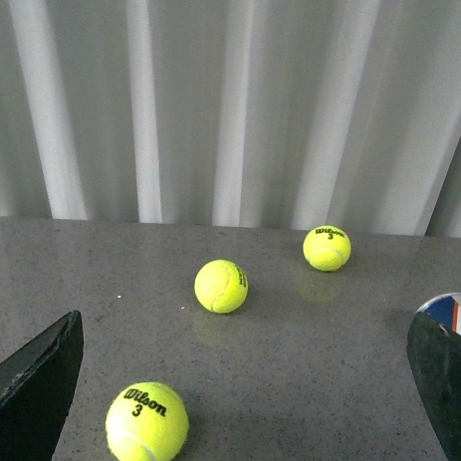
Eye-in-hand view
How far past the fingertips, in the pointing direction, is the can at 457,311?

23.0 centimetres.

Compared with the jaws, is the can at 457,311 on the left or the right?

Right.

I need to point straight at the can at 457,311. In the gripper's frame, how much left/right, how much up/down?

Right 24.3 centimetres / down 18.5 centimetres.

